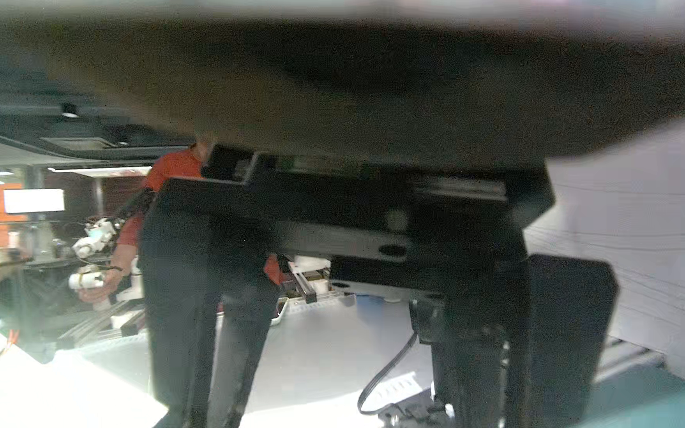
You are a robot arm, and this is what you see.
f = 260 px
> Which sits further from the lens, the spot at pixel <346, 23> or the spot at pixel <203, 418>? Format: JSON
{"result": "spot at pixel <203, 418>"}
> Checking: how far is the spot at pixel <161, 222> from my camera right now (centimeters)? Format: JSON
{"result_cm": 6.1}
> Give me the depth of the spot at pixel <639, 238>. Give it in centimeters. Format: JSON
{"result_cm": 20.4}
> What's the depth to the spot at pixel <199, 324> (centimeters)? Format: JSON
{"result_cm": 6.3}
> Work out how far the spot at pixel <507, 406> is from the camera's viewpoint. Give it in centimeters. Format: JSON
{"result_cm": 6.8}
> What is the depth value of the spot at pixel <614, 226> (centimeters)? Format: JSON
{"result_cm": 20.7}
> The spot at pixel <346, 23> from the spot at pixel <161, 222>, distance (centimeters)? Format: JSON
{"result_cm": 5.6}
